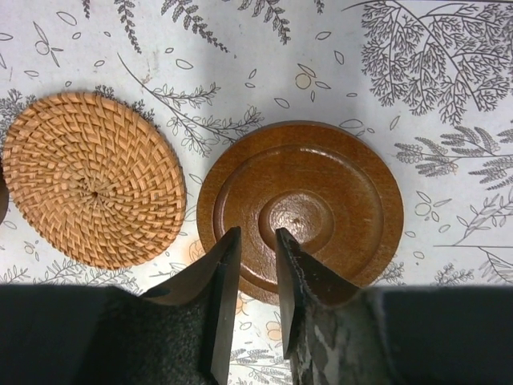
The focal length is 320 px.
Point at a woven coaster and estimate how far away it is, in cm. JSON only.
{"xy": [93, 176], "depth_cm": 17.3}
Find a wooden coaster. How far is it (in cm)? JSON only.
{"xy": [303, 176], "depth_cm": 15.9}
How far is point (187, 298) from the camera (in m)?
0.068
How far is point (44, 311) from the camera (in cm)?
3.3
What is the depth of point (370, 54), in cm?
14.4
